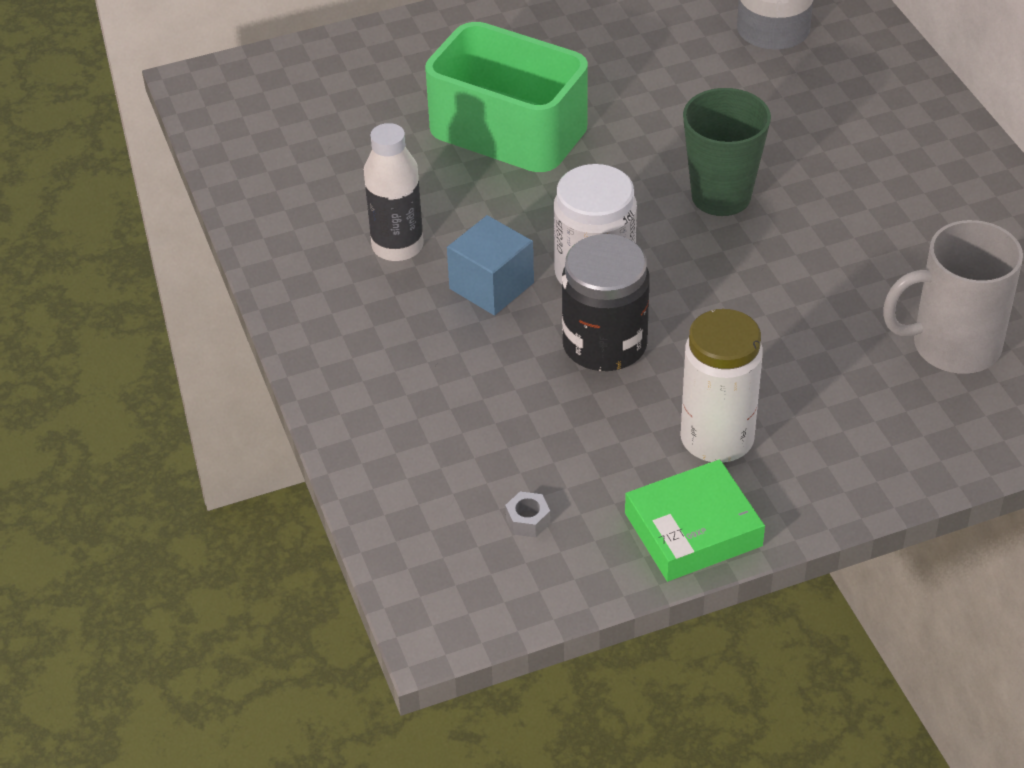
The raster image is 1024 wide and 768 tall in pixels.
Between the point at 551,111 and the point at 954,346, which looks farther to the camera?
the point at 551,111

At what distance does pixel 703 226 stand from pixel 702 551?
0.405 m

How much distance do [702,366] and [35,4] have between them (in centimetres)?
244.9

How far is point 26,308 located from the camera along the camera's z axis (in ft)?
10.315

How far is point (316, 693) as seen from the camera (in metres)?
2.635

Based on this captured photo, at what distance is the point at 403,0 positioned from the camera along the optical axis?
92.57 inches

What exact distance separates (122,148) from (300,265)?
1.661 m

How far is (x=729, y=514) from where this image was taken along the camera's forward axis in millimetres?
1590

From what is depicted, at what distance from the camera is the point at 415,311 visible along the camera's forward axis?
179.4cm

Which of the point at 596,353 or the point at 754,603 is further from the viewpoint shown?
the point at 754,603

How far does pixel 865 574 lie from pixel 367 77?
1.026 metres

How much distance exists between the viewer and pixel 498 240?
5.823ft

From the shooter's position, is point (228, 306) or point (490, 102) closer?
point (490, 102)

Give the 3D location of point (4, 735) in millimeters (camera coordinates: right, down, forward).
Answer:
(-665, 461, 2602)

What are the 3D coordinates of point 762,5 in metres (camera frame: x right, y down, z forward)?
(0.253, -0.382, 2.005)

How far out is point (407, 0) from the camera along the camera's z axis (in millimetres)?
2353

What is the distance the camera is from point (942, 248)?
5.602 feet

